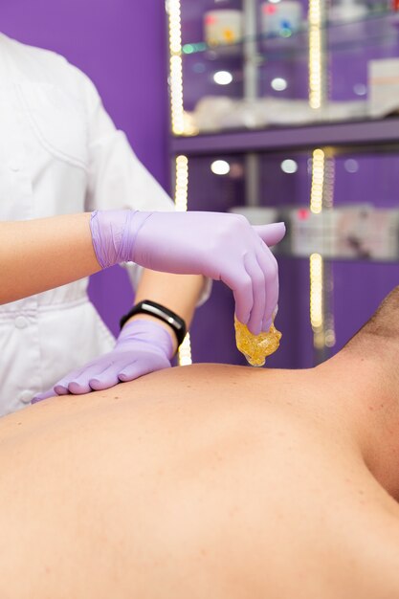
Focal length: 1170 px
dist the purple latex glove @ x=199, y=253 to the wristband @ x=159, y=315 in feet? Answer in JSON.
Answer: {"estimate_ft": 0.7}
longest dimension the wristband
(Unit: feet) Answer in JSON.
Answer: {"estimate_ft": 0.2}
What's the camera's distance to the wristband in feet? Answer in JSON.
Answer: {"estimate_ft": 4.4}
